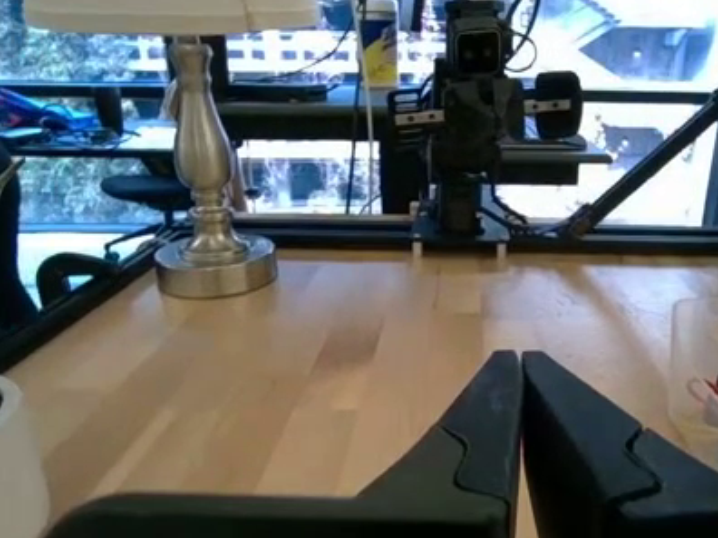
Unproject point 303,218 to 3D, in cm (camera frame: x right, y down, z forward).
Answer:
(-7.4, -7.1, 84.5)

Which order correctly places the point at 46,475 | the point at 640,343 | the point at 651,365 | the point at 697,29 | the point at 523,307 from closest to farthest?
the point at 46,475
the point at 651,365
the point at 640,343
the point at 523,307
the point at 697,29

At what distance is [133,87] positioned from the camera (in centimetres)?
254.6

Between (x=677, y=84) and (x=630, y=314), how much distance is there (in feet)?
10.54

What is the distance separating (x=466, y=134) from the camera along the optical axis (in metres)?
0.56

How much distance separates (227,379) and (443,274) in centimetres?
29.1

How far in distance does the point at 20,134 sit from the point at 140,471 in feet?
6.84

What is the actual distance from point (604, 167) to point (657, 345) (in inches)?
28.80

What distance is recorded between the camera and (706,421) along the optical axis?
34.1 cm

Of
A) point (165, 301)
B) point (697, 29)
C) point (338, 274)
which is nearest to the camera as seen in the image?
point (165, 301)

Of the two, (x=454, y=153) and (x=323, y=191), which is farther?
(x=323, y=191)

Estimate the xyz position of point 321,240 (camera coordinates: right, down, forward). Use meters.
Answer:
(-0.045, -0.037, 0.781)

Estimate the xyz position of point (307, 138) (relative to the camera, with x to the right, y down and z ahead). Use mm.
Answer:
(-91, -241, 1118)

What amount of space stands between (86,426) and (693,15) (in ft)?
11.83

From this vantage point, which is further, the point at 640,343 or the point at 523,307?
the point at 523,307

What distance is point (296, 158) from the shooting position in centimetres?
350.8

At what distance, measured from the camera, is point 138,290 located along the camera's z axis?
0.67 m

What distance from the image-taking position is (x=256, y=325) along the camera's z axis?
56.7 cm

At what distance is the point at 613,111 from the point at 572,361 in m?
3.25

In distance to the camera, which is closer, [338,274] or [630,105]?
[338,274]

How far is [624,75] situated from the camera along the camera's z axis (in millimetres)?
3159

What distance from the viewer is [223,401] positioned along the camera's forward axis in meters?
0.45

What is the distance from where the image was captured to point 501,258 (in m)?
0.71
